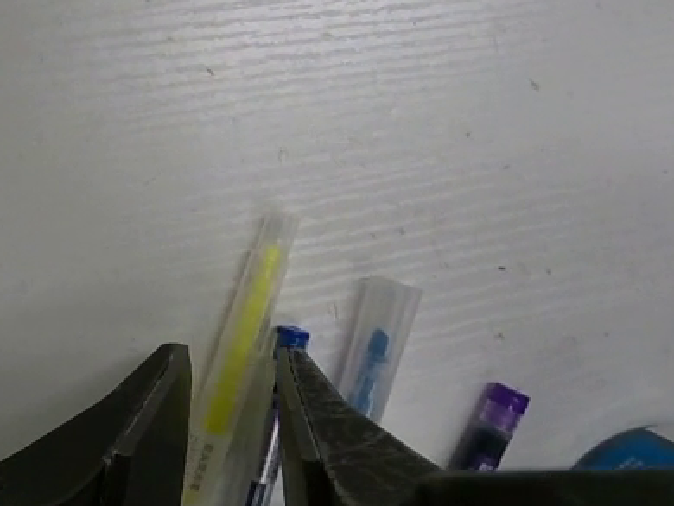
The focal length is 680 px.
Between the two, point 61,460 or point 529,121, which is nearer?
point 61,460

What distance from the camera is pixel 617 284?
0.609ft

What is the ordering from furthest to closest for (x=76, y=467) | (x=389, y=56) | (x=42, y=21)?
1. (x=389, y=56)
2. (x=42, y=21)
3. (x=76, y=467)

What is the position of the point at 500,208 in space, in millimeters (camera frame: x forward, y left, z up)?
(175, -40, 11)

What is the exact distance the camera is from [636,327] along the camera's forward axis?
18.8cm

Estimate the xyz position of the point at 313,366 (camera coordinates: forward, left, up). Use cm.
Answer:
(12.7, 0.5, -2.1)

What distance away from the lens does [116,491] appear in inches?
2.98

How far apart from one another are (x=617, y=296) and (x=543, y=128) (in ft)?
0.160

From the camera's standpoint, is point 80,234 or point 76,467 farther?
point 80,234

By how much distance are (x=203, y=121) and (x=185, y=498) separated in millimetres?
89

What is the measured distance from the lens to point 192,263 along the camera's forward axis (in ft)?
0.505

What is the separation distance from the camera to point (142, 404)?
4.01 inches

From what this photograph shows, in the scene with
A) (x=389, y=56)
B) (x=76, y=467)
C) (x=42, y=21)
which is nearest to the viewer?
(x=76, y=467)

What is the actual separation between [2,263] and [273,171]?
0.212ft

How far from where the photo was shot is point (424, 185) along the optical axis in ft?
0.553

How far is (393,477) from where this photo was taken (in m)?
0.077

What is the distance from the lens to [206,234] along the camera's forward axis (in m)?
0.154

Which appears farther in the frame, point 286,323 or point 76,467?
point 286,323

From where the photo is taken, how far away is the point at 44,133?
14.3 centimetres

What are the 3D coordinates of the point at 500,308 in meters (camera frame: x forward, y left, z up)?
(0.177, -0.041, -0.014)

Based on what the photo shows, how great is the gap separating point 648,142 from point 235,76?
4.24 inches

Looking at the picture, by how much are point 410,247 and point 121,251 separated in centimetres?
6.9

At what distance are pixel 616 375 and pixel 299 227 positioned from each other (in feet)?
0.313
